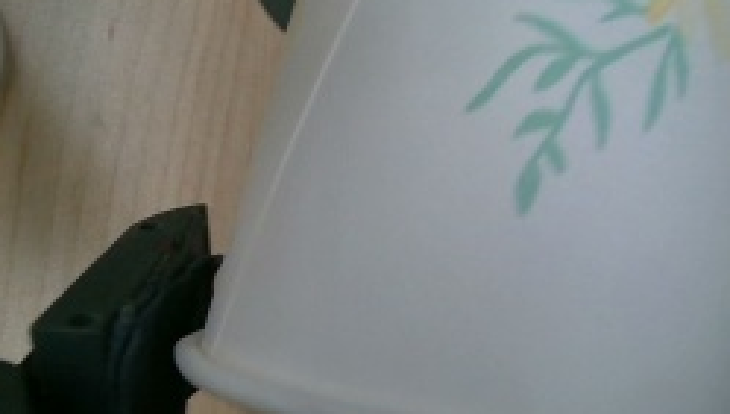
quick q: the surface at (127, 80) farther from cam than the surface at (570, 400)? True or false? true
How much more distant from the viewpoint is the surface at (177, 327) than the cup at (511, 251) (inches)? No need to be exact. 1 inch more distance.
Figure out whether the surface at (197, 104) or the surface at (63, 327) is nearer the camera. The surface at (63, 327).
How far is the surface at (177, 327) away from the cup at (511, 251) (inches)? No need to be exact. Best guess: 2 inches.
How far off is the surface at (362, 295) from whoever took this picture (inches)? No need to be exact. It's roughly 2 inches from the lens.
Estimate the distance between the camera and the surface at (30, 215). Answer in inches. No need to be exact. The camera is 6 inches from the surface at (30, 215).
